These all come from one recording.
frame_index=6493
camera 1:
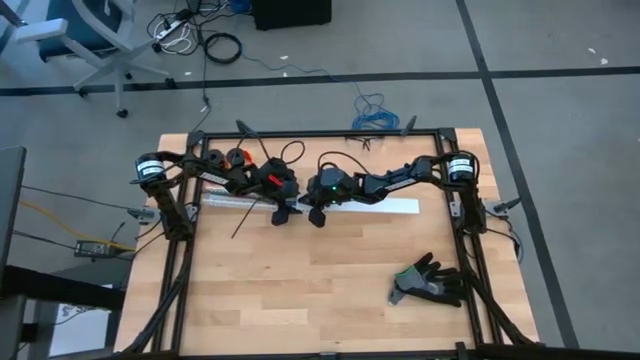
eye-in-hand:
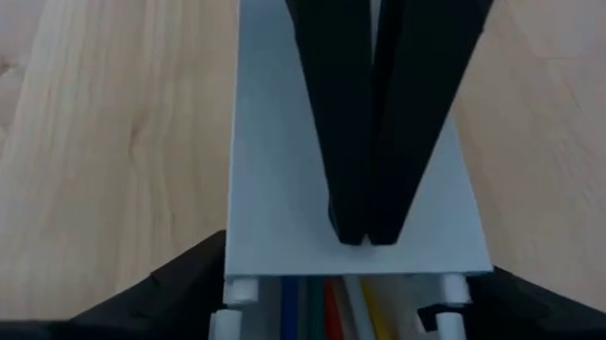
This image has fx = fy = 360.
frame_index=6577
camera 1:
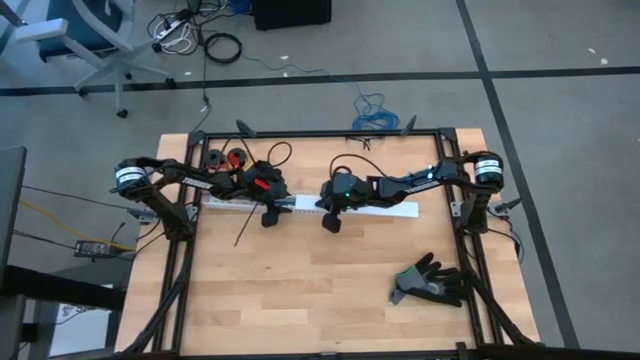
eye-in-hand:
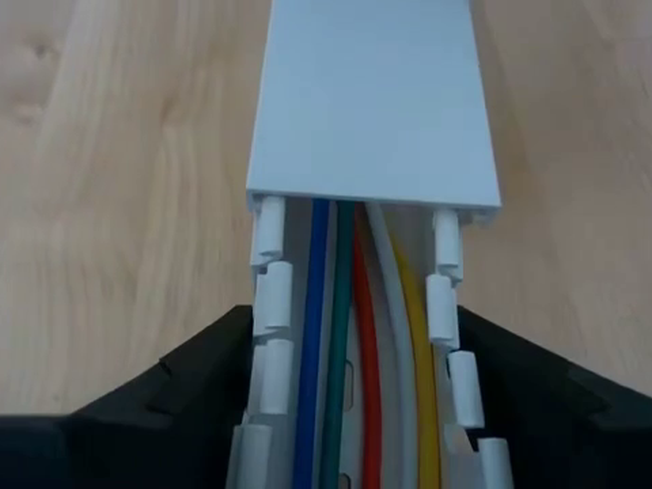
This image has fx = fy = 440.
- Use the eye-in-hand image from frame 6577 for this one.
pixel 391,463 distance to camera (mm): 102
